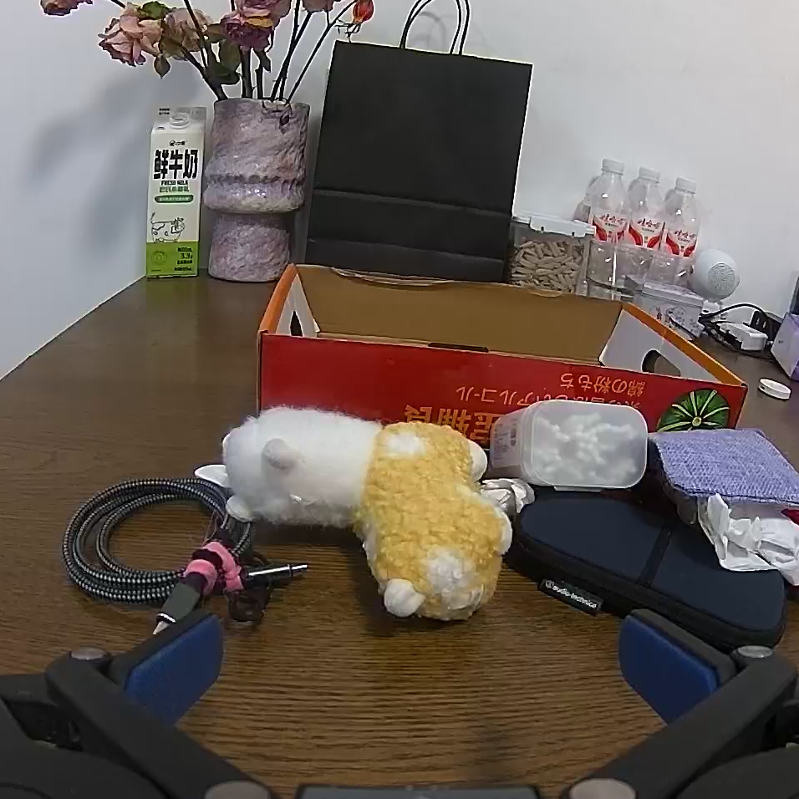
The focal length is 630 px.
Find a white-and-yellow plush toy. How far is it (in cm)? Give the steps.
Position in the image: (299, 465)
Edges: (254, 417), (499, 568)
Apparent span = √((499 − 254)² + (568 − 417)²) = 288 px
Physical span ≈ 12.5 cm
Depth = focal length × physical span / apparent span = 630 × 12.5 / 288 = 27.3 cm
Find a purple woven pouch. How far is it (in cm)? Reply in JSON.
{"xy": [735, 465], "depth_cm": 29.7}
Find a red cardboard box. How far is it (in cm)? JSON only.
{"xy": [392, 348], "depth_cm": 35.6}
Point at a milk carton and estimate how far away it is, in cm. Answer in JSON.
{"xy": [178, 126], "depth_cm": 67.7}
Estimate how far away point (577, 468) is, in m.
0.308
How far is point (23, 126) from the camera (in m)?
0.713
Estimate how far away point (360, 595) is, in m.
0.271
